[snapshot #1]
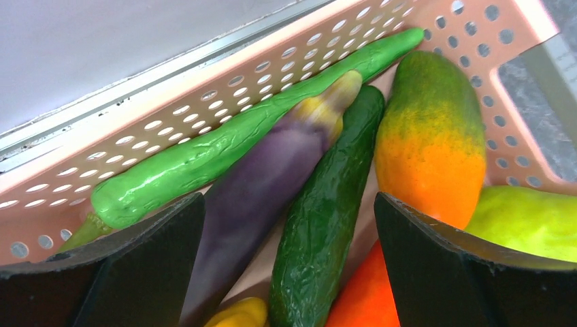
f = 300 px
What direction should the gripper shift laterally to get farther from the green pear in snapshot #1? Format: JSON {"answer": "left"}
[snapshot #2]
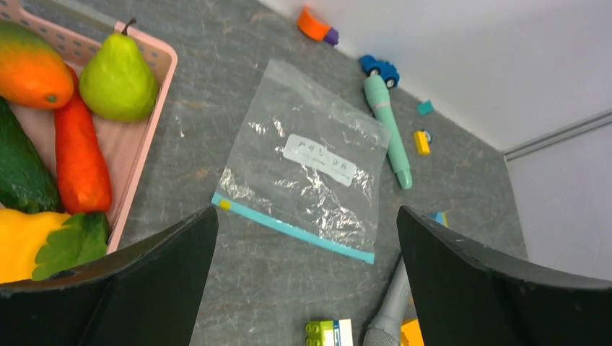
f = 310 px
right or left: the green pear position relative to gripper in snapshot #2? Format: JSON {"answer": "left"}
